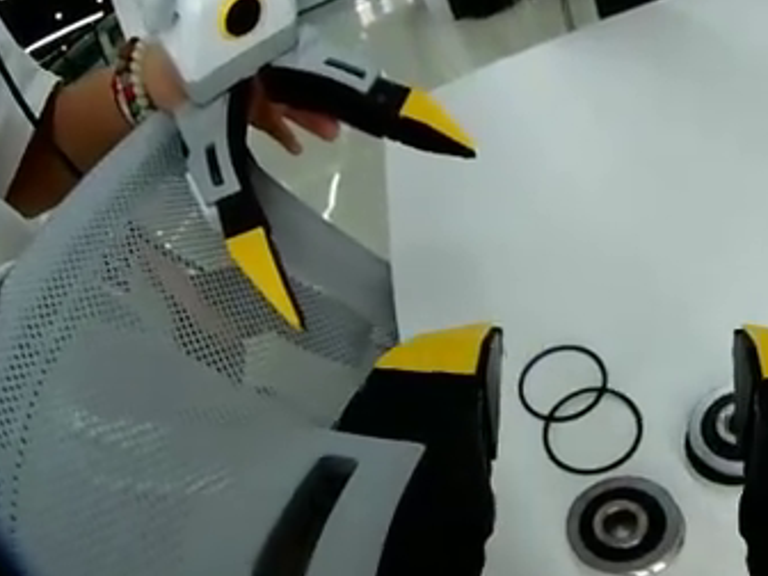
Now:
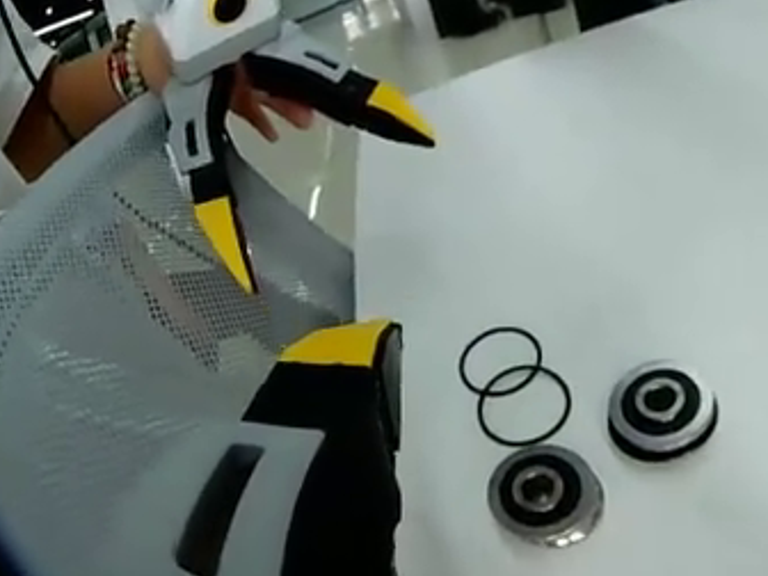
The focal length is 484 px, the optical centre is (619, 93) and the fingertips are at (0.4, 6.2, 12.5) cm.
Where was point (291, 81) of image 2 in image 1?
[314, 92]
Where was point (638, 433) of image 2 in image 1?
[719, 458]
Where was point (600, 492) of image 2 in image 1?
[681, 521]
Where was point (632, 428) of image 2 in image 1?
[712, 453]
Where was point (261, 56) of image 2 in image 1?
[280, 67]
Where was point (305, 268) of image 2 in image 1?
[340, 285]
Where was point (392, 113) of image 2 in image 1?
[427, 123]
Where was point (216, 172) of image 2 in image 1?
[245, 201]
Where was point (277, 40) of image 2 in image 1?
[296, 48]
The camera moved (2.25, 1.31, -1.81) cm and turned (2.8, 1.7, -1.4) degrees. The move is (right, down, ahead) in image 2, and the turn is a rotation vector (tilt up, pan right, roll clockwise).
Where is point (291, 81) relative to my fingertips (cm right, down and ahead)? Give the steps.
In image 1: (314, 92)
Lens distortion: noticeable, but triangulation still works here
Without the rotation = (314, 92) rotated by (-2.8, -1.7, 1.4) degrees = (293, 108)
Parallax in y = 108 - 81 = 27 px
Pixels from centre = 108 - 93 = 15 px
Depth = (focal length × move down - pixels from centre × move ahead) / parallax = (484 × 1.31 - 15 × (-1.81)) / 27 = (634.04 - (-27.15)) / 27 = 661.19 / 27 = 24.5 cm
Right of the camera ≈ -19.9 cm
Down from the camera ≈ -0.7 cm
Offset = (right, down, depth) - fingertips = (-19.9, -0.7, 24.5) - (0.4, 6.2, 12.5) = (-20.3, -6.9, 12.0) cm
Between the fingers? no
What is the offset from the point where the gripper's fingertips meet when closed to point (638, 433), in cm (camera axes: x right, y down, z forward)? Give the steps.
In image 1: (719, 458)
Lens distortion: too large to triangulate
Estimated depth ≈ 14.9 cm
Right of the camera ≈ 0.7 cm
Down from the camera ≈ 12.8 cm
Offset = (right, down, depth) - fingertips = (0.7, 12.8, 14.9) - (0.4, 6.2, 12.5) = (0.3, 6.6, 2.4) cm
Between the fingers? no
